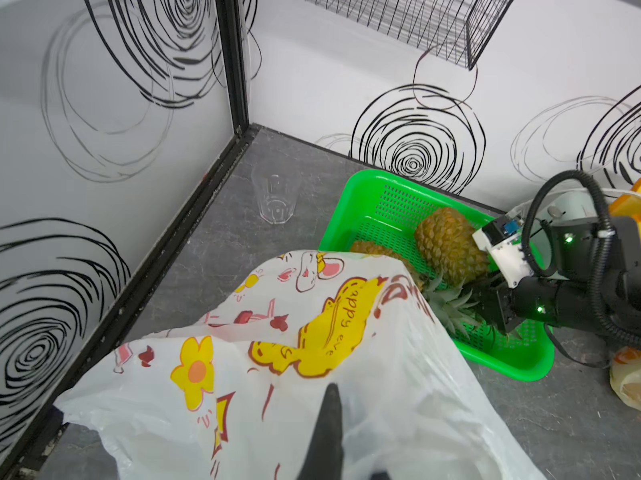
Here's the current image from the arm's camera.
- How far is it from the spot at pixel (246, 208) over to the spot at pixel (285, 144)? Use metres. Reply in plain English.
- The direct distance between the spot at pixel (246, 208) and the spot at pixel (285, 144) works out to 0.198 m.
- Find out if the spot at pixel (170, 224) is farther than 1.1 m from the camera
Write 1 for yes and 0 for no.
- 0
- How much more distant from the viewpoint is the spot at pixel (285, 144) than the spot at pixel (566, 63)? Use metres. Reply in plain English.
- The spot at pixel (285, 144) sits deeper in the scene than the spot at pixel (566, 63), by 0.210 m.
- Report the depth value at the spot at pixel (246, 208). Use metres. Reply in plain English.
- Seen from the camera, the spot at pixel (246, 208) lies at a depth of 0.531 m.
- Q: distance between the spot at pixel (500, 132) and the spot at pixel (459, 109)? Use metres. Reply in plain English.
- Going straight from the spot at pixel (500, 132) to the spot at pixel (459, 109) covers 0.104 m.
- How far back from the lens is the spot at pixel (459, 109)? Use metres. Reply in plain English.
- The spot at pixel (459, 109) is at a depth of 0.538 m.
